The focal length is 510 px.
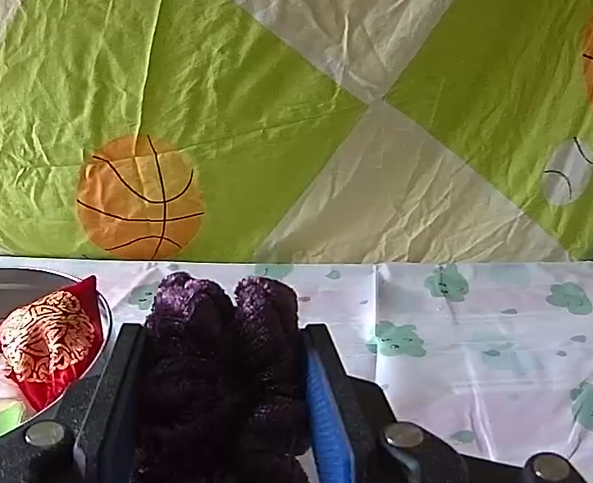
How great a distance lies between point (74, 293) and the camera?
0.956 ft

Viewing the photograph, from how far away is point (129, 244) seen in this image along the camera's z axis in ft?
1.76

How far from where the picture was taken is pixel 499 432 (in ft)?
0.85

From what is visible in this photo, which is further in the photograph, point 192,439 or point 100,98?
point 100,98

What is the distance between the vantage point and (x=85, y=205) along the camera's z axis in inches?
20.30

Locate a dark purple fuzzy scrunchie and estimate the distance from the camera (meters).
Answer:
(214, 397), 0.104 meters

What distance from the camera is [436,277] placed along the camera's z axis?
480 mm

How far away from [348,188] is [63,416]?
43.9 centimetres

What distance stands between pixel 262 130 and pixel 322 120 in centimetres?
5.9

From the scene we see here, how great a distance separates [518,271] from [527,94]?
17.3 centimetres

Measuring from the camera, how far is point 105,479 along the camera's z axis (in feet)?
0.23

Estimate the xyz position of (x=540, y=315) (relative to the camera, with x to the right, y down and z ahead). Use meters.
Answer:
(0.206, 0.064, 0.385)

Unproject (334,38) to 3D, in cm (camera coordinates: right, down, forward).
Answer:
(3.9, -18.4, 43.5)

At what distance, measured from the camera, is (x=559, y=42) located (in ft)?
1.40

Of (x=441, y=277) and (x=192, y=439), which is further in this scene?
(x=441, y=277)

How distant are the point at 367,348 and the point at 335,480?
292 mm

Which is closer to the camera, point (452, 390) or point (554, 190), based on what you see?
point (452, 390)

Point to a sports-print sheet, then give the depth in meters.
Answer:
(256, 11), 0.430 meters

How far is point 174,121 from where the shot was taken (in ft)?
1.55
